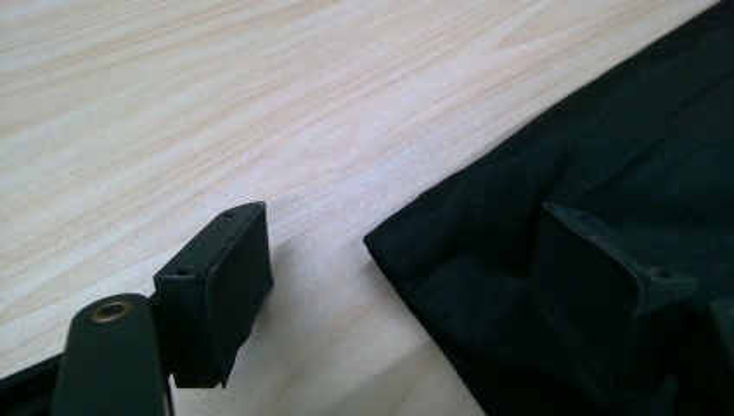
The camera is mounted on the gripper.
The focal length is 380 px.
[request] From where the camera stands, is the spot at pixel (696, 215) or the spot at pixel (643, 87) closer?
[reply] the spot at pixel (696, 215)
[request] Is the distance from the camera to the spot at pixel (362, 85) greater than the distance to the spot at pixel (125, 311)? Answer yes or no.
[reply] yes
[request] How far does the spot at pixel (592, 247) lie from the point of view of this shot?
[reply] roughly 0.073 m
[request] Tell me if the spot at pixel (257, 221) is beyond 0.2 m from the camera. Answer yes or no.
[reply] no
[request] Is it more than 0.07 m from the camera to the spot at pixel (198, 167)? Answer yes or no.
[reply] yes
